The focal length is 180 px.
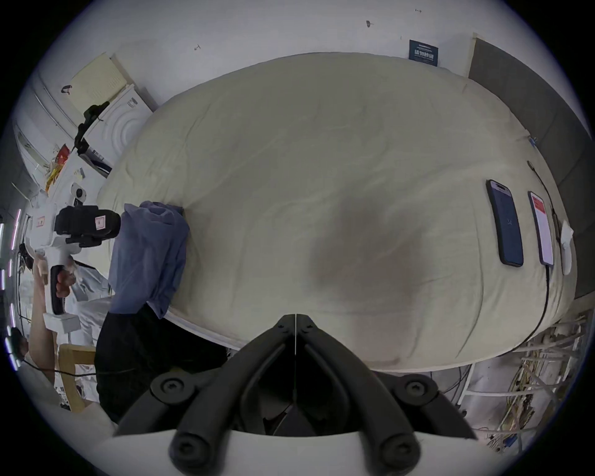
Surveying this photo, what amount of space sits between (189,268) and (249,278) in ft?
0.351

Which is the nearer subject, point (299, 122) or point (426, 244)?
point (426, 244)

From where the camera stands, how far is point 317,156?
0.250 m

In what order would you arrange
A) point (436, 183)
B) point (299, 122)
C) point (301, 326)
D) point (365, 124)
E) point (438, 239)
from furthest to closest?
point (299, 122) > point (365, 124) > point (436, 183) > point (438, 239) > point (301, 326)

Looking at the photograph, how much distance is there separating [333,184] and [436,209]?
0.483 ft

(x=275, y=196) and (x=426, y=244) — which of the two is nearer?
(x=426, y=244)

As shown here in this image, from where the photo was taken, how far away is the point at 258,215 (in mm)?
235

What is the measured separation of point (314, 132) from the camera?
0.890ft

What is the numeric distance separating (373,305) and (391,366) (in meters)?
0.080

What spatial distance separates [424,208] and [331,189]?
13.0 centimetres

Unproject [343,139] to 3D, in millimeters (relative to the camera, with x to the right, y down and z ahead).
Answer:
(74, -161, 253)

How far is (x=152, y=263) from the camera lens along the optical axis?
0.650ft

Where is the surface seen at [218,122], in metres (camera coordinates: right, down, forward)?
(-0.204, -0.296, 0.359)

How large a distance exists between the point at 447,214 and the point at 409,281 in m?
0.111

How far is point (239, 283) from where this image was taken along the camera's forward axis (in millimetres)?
209

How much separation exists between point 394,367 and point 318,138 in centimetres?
34.3

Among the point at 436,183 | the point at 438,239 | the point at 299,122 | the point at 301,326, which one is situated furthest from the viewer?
the point at 299,122

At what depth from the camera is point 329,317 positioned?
0.177 metres

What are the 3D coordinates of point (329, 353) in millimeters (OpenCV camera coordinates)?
(13, 47, 61)

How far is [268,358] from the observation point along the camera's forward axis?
0.199 ft

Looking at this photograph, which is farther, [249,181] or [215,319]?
[249,181]

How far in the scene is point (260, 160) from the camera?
0.271 metres

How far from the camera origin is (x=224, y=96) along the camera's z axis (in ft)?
1.458
